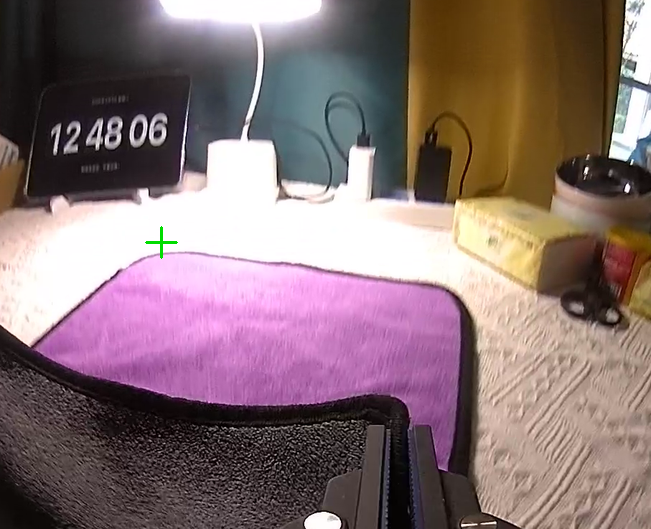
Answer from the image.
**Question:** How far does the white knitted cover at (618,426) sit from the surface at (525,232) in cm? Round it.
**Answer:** Estimated: 20cm.

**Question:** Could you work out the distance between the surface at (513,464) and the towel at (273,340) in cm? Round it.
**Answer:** Close to 17cm.

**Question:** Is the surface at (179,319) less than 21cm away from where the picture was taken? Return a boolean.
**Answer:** False

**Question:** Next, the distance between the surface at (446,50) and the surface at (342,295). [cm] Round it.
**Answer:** Around 36cm.

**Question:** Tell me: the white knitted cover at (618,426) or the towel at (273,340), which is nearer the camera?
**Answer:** That's the white knitted cover.

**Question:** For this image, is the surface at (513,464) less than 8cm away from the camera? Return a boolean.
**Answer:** False

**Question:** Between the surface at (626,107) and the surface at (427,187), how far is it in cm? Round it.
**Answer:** Best guess: 209cm.

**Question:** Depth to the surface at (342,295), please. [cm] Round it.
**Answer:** 35cm.

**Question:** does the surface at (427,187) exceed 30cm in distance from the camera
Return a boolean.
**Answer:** True

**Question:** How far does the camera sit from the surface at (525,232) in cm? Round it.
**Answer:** Roughly 37cm from the viewpoint.

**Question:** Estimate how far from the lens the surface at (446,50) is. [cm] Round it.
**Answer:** It's 50cm away.

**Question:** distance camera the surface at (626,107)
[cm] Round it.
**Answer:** The surface at (626,107) sits about 184cm away.

